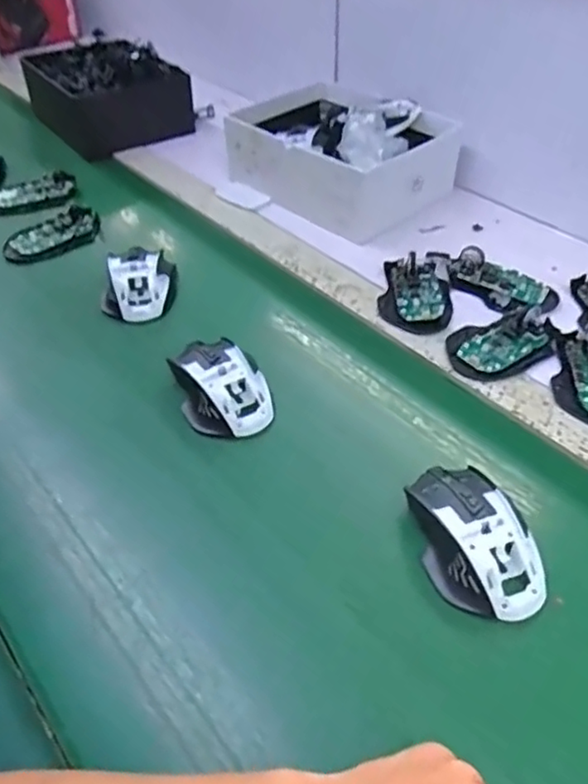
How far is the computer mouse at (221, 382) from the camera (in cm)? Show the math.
Edges: (202, 341), (232, 439)
Actual size ≈ 8.8 cm
Size in pixels = √((232 − 202)² + (439 − 341)²) = 102 px
Focal length ≈ 620 px
Distance from the camera = focal length × actual size / size in pixels = 620 × 8.8 / 102 = 53.5 cm
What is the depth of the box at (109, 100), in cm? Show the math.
Edges: (29, 97), (192, 97)
Actual size ≈ 25.4 cm
Size in pixels = 192 − 29 = 163 px
Distance from the camera = focal length × actual size / size in pixels = 620 × 25.4 / 163 = 96.6 cm
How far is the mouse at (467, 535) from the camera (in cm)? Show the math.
Edges: (452, 469), (503, 622)
Actual size ≈ 11.0 cm
Size in pixels = √((503 − 452)² + (622 − 469)²) = 161 px
Distance from the camera = focal length × actual size / size in pixels = 620 × 11.0 / 161 = 42.4 cm
